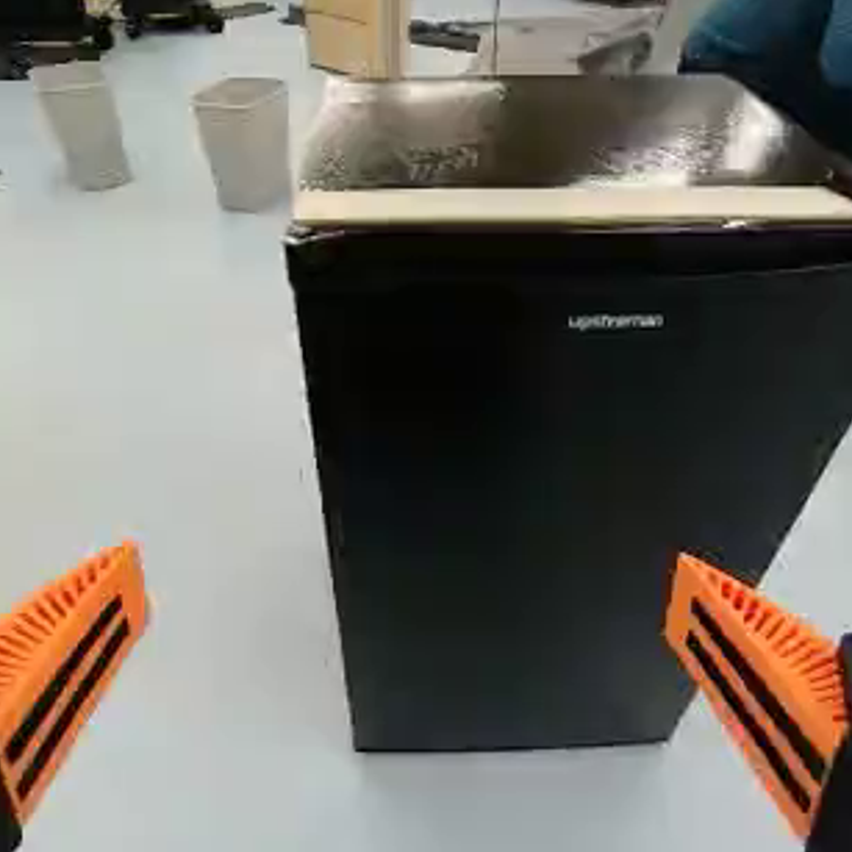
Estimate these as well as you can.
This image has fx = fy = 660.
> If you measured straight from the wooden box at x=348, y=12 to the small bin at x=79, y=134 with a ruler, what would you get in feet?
5.6 feet
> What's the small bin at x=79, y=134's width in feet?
0.8 feet
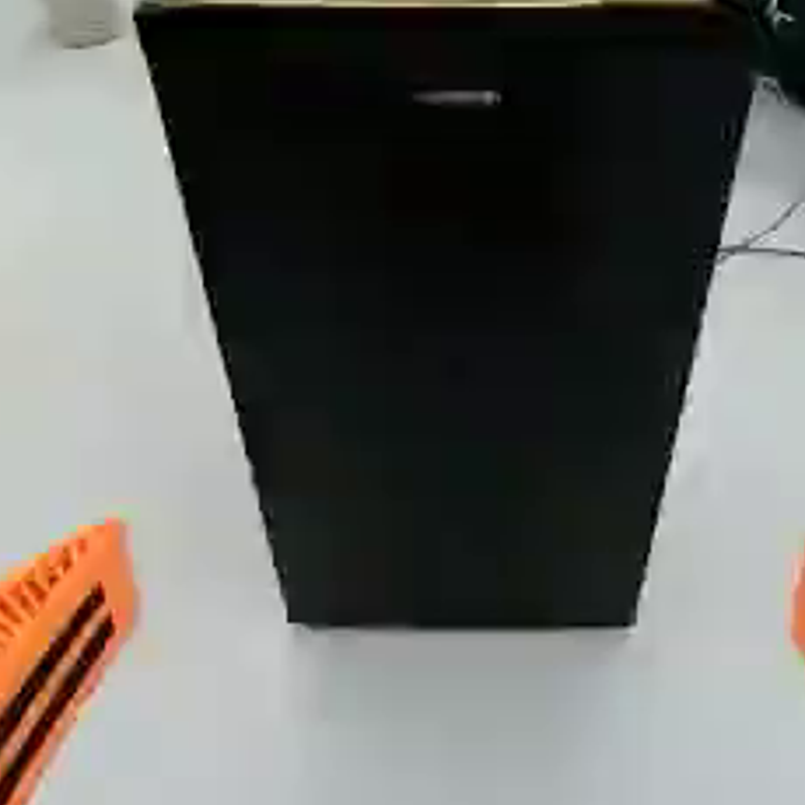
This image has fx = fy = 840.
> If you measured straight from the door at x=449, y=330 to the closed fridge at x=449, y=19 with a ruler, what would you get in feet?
0.9 feet
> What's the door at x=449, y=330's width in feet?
1.4 feet
